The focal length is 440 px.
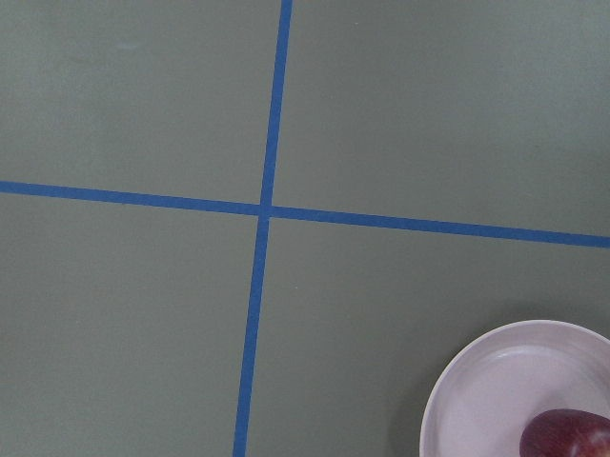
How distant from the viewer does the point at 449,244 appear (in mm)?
385

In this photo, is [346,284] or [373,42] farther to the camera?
[373,42]

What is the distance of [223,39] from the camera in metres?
0.409

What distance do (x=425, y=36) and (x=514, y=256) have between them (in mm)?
217

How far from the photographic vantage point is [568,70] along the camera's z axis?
41.0cm

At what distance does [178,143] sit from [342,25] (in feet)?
0.615

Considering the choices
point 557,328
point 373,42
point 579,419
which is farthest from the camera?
point 373,42

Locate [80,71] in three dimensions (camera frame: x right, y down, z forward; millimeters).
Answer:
(-205, -145, 403)

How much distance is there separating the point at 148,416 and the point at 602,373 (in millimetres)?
374

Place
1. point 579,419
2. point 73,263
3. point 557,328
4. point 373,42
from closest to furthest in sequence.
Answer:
point 579,419, point 557,328, point 73,263, point 373,42

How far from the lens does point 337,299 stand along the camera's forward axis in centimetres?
37.7

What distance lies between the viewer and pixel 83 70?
0.403 m

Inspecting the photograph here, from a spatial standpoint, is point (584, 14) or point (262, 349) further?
point (584, 14)

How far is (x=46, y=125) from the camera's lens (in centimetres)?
39.5

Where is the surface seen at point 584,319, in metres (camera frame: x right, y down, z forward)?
(0.240, 0.076, 0.378)

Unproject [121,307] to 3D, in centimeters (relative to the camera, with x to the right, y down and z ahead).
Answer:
(-15.5, 6.5, 37.4)

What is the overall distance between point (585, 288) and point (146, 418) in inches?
15.25

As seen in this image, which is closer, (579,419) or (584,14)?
(579,419)

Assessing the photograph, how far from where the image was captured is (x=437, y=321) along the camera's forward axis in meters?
0.376

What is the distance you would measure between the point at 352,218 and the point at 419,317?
102mm

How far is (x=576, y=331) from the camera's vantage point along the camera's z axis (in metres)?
0.352

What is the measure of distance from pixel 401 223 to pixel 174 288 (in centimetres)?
20.3

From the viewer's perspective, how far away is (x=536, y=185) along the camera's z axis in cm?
39.4
